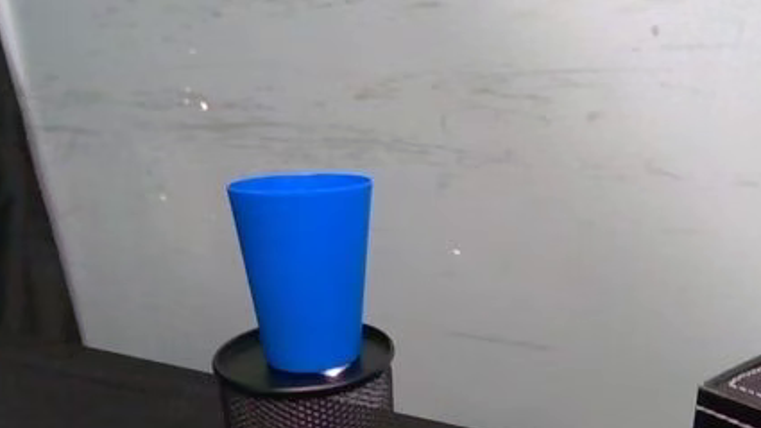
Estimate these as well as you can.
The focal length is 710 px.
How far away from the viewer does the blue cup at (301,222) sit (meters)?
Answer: 0.284 meters.
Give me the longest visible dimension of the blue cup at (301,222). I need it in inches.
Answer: around 3.7 inches
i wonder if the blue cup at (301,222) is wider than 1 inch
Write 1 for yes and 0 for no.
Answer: 1
